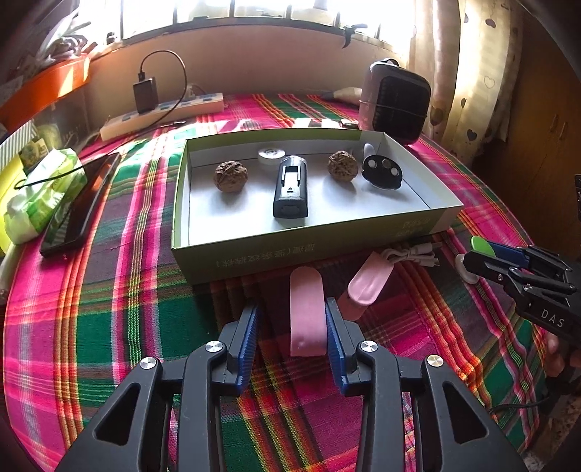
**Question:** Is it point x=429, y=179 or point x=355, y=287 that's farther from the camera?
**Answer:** Point x=429, y=179, by depth.

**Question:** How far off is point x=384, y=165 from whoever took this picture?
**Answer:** That's 20.8 cm.

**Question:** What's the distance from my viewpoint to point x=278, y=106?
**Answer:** Around 38.2 cm.

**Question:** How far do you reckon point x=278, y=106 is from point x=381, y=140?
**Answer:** ~23.7 cm

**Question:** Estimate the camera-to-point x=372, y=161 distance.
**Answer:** 21.8 cm or so.

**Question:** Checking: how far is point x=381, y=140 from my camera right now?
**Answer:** Roughly 25.3 cm.

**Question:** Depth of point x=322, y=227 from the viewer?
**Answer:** Around 12.3 cm.

